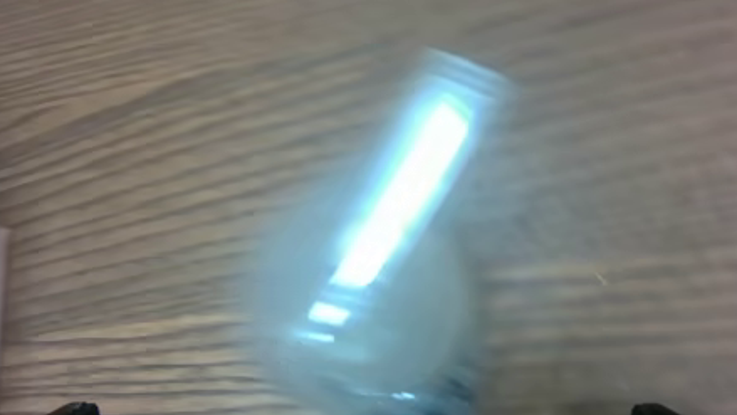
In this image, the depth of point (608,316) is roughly 225 mm.
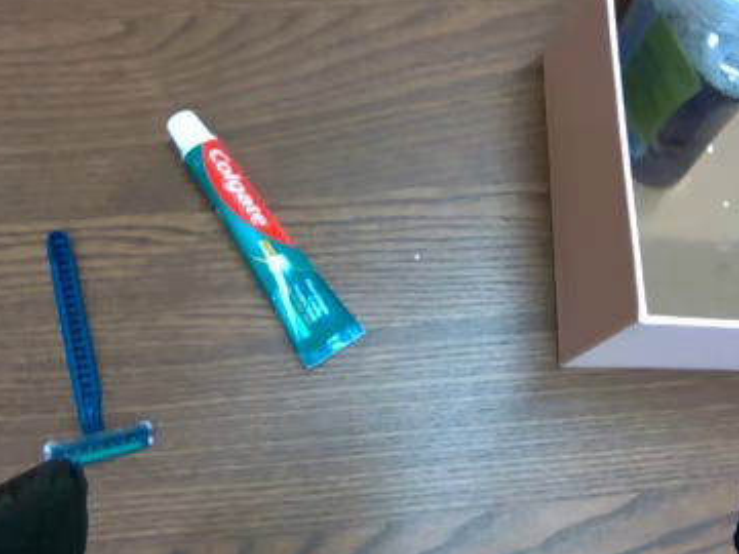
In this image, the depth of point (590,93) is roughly 290 mm.
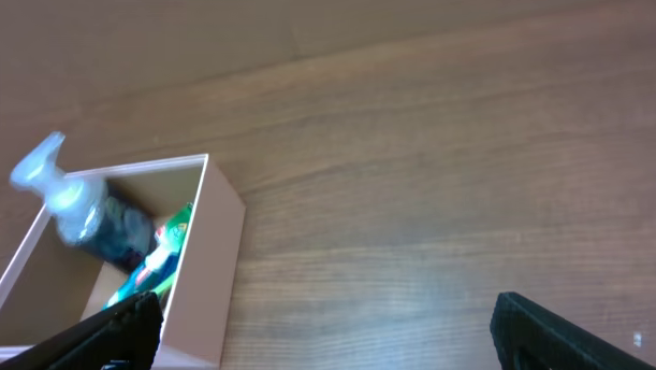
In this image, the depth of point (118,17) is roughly 534 mm.
